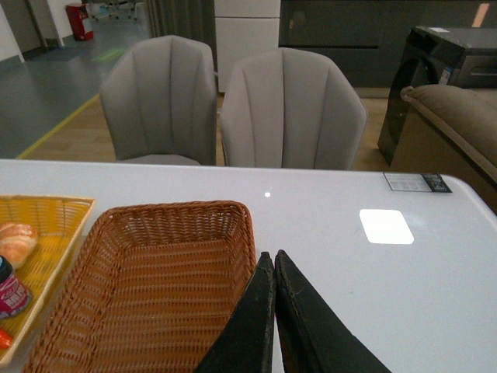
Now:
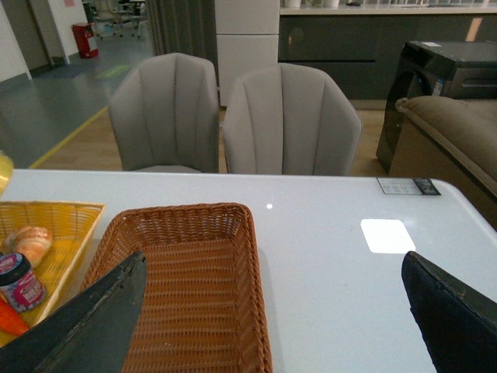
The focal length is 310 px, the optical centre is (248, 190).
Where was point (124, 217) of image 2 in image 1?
[111, 216]
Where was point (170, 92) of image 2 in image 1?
[165, 77]
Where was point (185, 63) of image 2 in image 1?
[181, 46]
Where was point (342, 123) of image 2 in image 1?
[347, 113]
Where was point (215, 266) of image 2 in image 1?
[210, 270]
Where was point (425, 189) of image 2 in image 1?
[435, 185]
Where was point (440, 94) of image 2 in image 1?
[448, 83]
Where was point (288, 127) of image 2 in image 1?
[289, 116]
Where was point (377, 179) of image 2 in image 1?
[384, 174]
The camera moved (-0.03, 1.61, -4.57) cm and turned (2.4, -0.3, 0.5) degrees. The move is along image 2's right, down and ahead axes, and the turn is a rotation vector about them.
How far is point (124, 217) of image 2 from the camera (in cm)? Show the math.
In image 1: (111, 216)
Lens distortion: small
Without the rotation = (111, 216) rotated by (-2.4, 0.3, -0.5) degrees = (113, 230)
Parallax in y = 230 - 217 = 13 px
Pixels from centre = 230 - 190 = 40 px
Depth = (focal length · move down - pixels from centre · move ahead) / parallax = (310 · 1.61 - 40 · (-4.57)) / 13 = (499.1 - (-182.8)) / 13 = 681.9 / 13 = 52.5 cm
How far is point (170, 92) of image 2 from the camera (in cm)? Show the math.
In image 1: (165, 77)
Lens distortion: small
Without the rotation = (165, 77) rotated by (-2.4, 0.3, -0.5) degrees = (167, 92)
Parallax in x = 167 - 170 = -3 px, too small to triangulate
Estimated depth ≈ 115.6 cm
